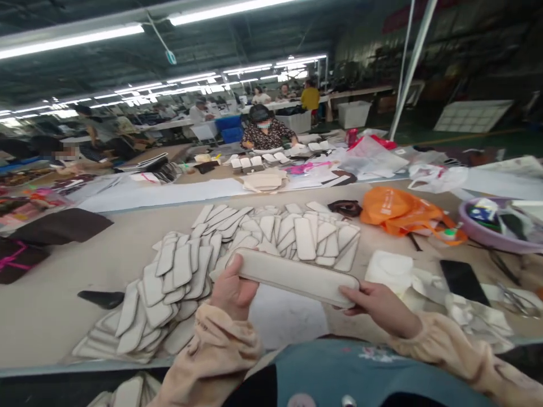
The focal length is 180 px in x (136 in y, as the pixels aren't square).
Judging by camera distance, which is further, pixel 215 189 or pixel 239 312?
pixel 215 189

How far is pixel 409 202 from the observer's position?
0.73m

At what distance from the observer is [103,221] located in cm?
122.8

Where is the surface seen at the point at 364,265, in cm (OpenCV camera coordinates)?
(33.5, 29.6, 60.0)

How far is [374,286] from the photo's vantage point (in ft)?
0.93

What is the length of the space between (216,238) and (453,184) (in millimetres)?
1274

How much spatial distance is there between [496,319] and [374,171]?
39.92 inches

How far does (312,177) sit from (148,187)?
141.0 cm

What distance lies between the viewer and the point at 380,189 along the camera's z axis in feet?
2.69

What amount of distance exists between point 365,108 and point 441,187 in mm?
4440

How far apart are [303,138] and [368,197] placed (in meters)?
1.85

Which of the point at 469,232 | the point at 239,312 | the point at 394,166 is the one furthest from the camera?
the point at 394,166

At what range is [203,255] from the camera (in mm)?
703

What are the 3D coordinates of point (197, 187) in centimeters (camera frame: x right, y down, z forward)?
(-56.5, -16.3, 140.2)

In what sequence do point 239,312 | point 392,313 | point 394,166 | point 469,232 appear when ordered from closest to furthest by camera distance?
1. point 392,313
2. point 239,312
3. point 469,232
4. point 394,166

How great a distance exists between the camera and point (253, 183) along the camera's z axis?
3.866 feet

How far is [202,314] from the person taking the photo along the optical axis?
0.25m

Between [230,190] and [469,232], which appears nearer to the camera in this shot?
[469,232]

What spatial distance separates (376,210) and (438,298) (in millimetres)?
422

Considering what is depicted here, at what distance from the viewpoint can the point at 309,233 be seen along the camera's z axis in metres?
0.72

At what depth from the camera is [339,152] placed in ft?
4.77

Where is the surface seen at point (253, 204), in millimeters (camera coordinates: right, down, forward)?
(-106, 8, 1063)

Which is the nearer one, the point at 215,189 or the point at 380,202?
the point at 380,202
